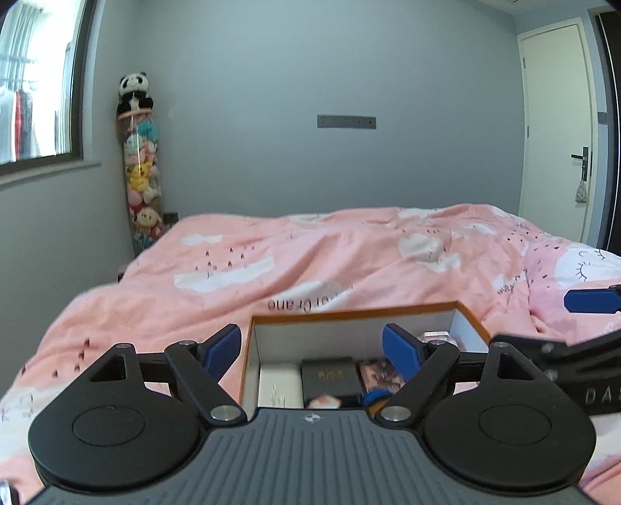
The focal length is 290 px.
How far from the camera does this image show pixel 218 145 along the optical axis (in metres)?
1.88

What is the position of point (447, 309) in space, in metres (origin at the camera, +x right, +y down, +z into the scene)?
(0.198, 0.071, 0.385)

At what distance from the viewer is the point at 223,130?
1.85 metres

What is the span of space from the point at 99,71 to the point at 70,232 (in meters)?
1.08

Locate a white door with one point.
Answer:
(559, 136)

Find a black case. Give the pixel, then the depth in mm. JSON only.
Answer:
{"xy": [329, 374], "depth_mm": 370}

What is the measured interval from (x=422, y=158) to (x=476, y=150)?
52.3 centimetres

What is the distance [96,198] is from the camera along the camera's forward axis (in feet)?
4.65

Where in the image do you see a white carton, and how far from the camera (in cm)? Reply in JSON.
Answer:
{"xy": [280, 385], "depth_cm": 35.9}

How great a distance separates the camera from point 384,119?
1896 mm

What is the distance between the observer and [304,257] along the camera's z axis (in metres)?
0.61

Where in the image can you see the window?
[35, 89]

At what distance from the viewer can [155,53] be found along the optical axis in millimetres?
1551

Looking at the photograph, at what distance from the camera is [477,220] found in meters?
1.17

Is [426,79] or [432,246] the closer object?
[432,246]

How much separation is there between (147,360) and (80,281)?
1.73m

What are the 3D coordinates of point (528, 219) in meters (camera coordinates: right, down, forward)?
(1.952, -0.360, 2.059)

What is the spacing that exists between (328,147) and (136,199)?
55.63 inches

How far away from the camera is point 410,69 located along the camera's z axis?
176.1 centimetres

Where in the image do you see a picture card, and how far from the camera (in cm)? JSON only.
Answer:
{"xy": [379, 374], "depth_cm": 37.9}

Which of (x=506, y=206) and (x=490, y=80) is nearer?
(x=490, y=80)

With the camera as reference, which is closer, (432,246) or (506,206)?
(432,246)
